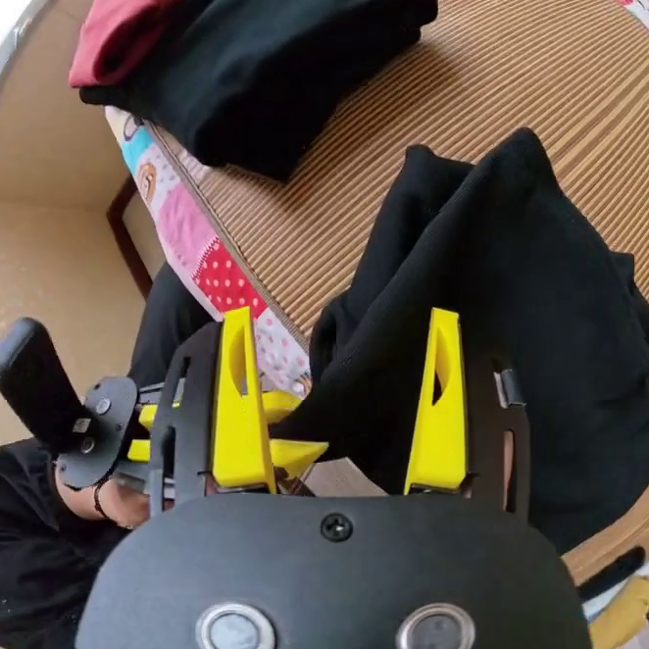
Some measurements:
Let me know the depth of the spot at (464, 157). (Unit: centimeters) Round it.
Roughly 20 cm from the viewpoint.
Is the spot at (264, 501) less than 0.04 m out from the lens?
Nope
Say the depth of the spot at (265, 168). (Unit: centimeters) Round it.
I'd say 23 cm.
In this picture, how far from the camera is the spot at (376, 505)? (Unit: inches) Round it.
Roughly 2 in from the viewpoint.
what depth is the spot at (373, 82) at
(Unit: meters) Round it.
It's roughly 0.20 m from the lens.
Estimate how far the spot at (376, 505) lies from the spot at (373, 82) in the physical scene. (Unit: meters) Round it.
It comes to 0.30 m.
